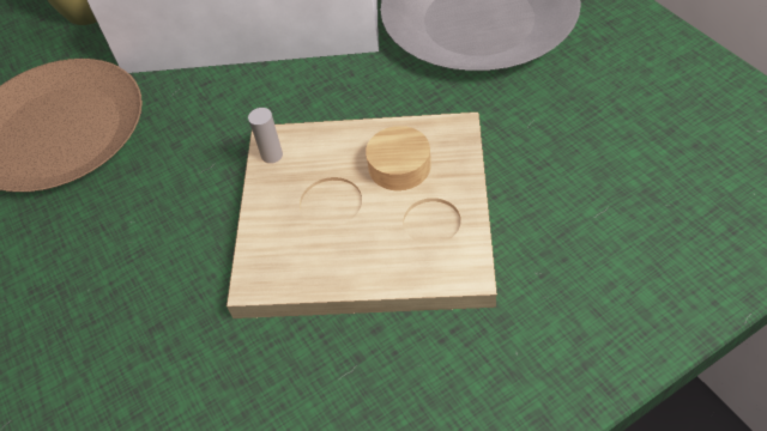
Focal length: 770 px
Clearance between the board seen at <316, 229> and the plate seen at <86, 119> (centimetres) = 10.1
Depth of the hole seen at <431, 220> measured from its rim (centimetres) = 0.5
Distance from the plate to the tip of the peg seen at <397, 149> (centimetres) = 1.9
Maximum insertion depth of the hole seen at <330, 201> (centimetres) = 0.4
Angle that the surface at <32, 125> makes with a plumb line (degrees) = 90
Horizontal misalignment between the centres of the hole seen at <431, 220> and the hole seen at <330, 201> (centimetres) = 7.8
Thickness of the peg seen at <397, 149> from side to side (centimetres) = 4.8
